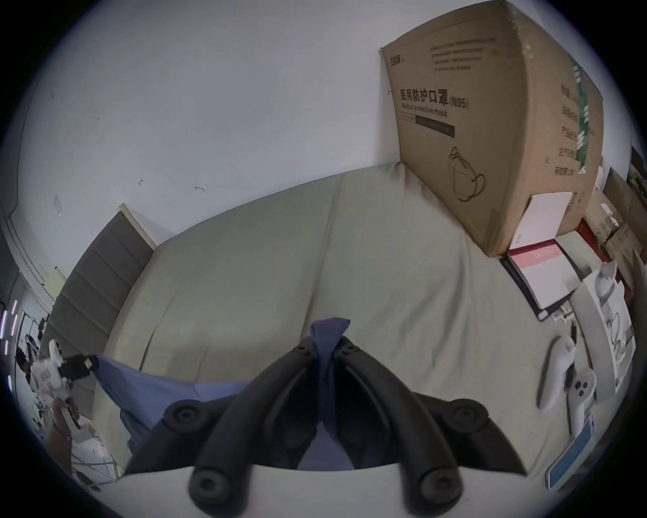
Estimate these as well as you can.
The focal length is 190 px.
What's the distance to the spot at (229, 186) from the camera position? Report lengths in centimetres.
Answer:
around 77.1 cm
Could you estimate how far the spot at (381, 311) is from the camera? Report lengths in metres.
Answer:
around 0.306 m
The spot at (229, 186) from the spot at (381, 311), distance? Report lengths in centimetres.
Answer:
around 82.1 cm
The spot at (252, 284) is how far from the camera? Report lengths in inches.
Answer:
around 17.1 in
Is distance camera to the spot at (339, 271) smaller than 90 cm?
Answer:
yes
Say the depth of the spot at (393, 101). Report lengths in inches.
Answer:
around 21.3 in
